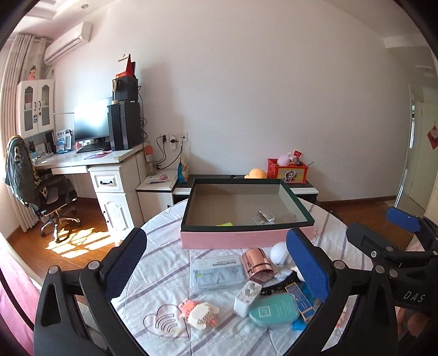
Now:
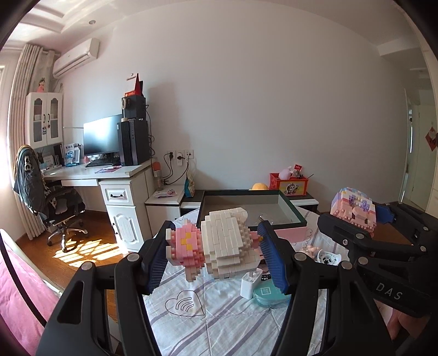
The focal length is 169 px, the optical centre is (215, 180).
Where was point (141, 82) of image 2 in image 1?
[133, 63]
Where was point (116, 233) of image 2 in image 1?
[107, 221]
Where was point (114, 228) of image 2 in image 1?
[105, 216]
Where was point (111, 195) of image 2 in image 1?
[101, 182]
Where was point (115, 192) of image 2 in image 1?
[105, 178]
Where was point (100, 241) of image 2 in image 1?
[92, 229]
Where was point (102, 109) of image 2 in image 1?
[93, 93]
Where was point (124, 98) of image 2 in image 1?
[114, 79]
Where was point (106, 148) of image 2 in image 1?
[97, 133]
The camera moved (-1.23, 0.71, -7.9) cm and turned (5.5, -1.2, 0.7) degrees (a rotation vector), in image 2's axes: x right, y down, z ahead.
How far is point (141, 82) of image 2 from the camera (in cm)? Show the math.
Same point in image 1: (133, 63)
Lens distortion: too large to triangulate
Estimated depth ≈ 123.3 cm
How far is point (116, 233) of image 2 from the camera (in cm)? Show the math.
Same point in image 1: (107, 221)
Lens distortion: too large to triangulate
Estimated depth ≈ 122.8 cm
